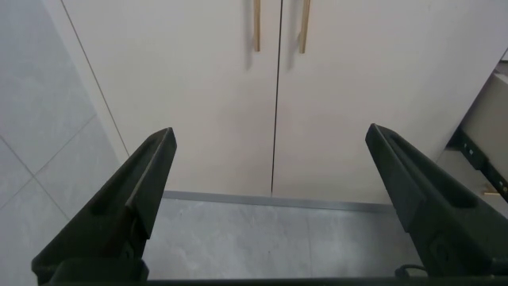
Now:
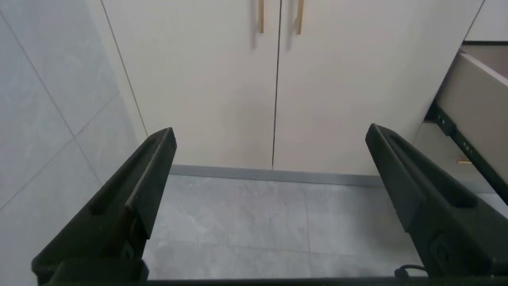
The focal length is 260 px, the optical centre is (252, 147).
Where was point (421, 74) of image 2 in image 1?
[446, 97]
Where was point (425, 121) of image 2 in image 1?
[448, 148]
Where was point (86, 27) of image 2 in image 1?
[48, 44]
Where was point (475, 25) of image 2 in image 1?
out of view
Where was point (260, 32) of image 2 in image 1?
[256, 50]
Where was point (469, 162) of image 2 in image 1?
[497, 194]
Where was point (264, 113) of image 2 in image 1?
[262, 138]
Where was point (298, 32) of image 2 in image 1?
[301, 51]
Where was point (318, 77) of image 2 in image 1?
[325, 100]
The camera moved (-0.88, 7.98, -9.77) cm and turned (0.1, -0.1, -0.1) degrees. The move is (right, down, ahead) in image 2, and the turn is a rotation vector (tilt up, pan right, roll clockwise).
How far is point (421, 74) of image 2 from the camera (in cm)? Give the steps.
Match in image 1: (446, 97)
Lens distortion: small
Without the rotation = (446, 97) rotated by (-0.1, 0.1, 0.1) degrees = (447, 98)
Shift in x = 447 - 421 = 26 px
Pixels from centre = 447 - 252 = 195 px
Depth = (focal length * move right - pixels from centre * move ahead) / shift = (260 * (-0.88) - 195 * (-9.77)) / 26 = (-228.8 - (-1905.15)) / 26 = 1676.35 / 26 = 64.5 cm
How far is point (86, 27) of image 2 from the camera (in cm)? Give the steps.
Match in image 1: (48, 44)
Lens distortion: small
Without the rotation = (48, 44) rotated by (-0.1, 0.1, 0.1) degrees = (49, 44)
Shift in x = 49 - 86 = -37 px
Pixels from centre = 49 - 252 = -203 px
Depth = (focal length * move right - pixels from centre * move ahead) / shift = (260 * (-0.88) - (-203) * (-9.77)) / (-37) = (-228.8 - 1983.31) / (-37) = -2212.11 / (-37) = 59.8 cm
